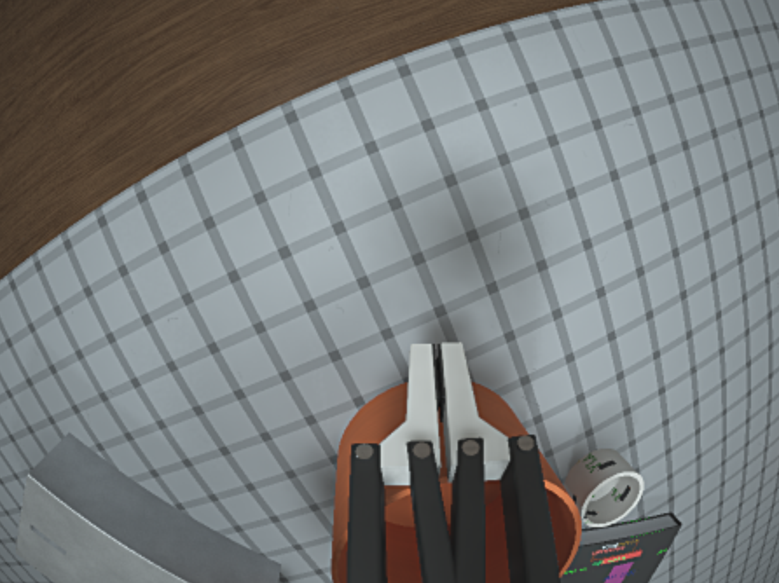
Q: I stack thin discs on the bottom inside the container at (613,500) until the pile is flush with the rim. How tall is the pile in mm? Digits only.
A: 22
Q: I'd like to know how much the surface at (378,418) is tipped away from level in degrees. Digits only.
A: 90
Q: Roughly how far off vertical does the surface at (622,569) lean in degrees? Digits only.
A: 90
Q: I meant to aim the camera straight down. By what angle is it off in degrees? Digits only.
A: 14
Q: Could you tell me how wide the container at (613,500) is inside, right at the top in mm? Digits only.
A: 36
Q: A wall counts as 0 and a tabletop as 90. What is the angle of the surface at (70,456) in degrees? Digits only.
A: 0
